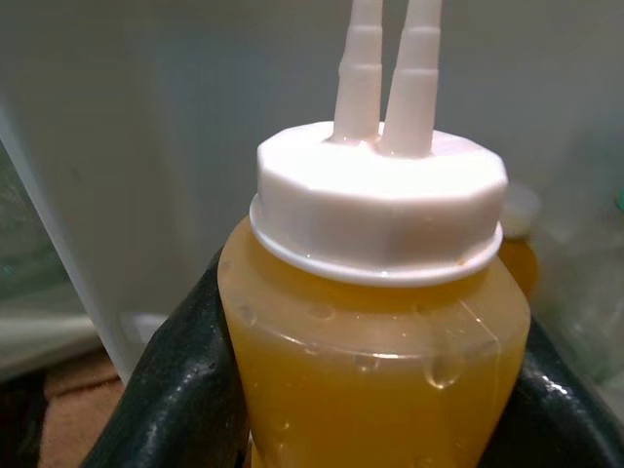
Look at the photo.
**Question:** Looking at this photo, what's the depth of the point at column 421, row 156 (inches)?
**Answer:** 2.4 inches

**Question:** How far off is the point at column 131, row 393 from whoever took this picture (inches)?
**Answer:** 2.2 inches

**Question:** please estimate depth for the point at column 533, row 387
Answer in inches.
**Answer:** 2.3 inches

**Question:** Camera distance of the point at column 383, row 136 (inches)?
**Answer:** 2.4 inches

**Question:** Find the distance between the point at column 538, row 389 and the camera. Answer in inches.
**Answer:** 2.3 inches

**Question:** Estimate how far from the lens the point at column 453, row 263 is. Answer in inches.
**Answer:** 2.4 inches

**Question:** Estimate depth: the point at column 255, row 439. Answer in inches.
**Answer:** 2.5 inches

